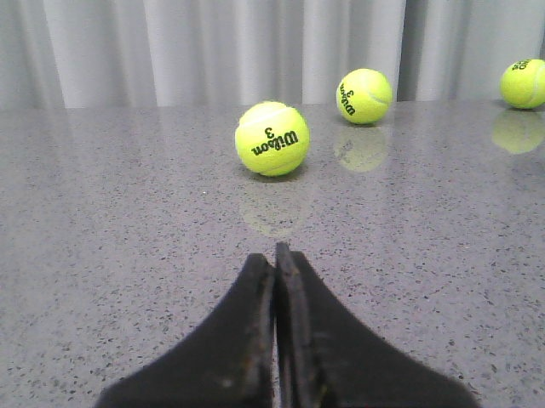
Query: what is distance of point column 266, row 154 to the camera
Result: 34.4 cm from the camera.
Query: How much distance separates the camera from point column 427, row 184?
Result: It's roughly 36.1 cm from the lens.
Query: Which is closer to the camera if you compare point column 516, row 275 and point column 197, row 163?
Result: That would be point column 516, row 275.
